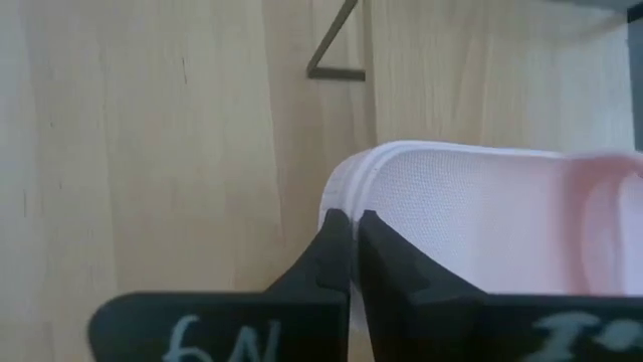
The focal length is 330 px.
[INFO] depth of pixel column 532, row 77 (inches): 8
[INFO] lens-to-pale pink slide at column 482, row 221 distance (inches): 6
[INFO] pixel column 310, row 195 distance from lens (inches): 12
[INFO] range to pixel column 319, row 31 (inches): 13
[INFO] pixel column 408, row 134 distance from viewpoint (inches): 7
